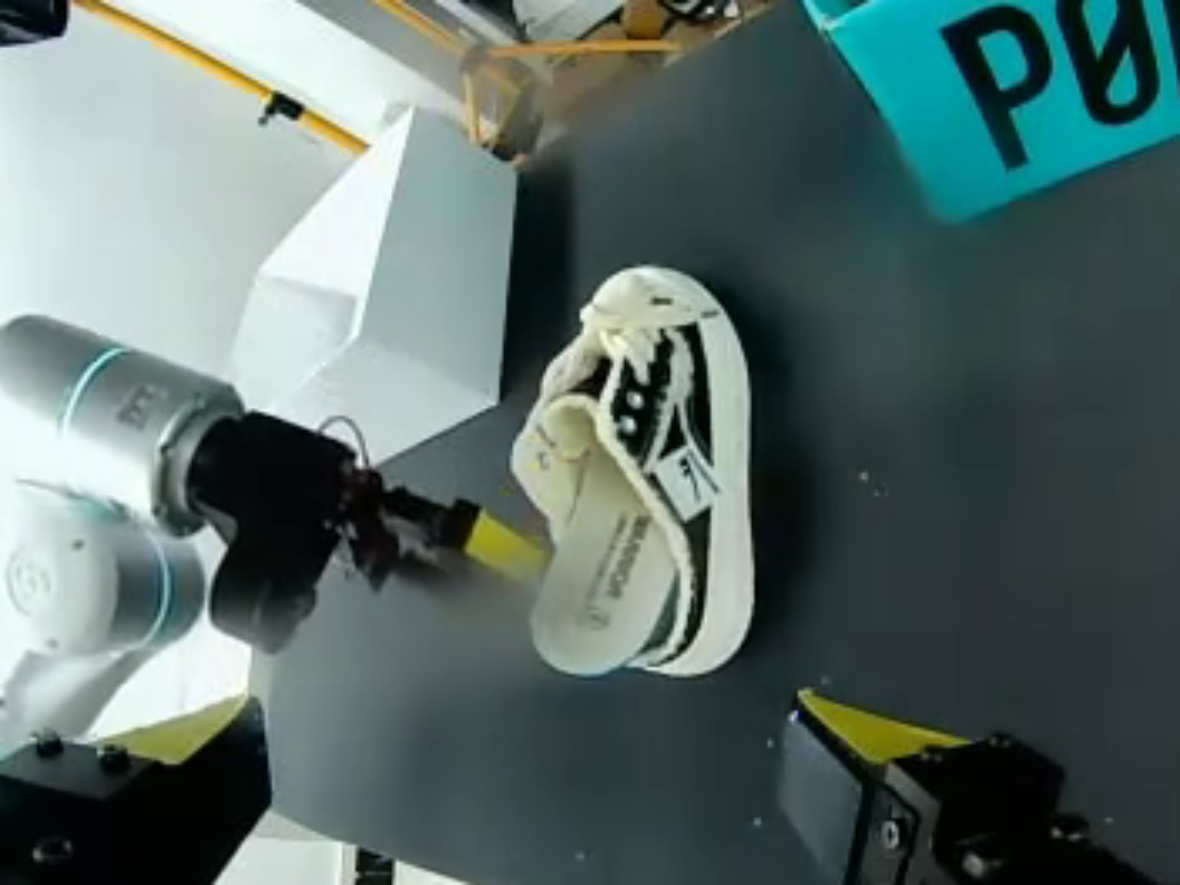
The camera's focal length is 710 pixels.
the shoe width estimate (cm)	12.4
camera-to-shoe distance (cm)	32.2
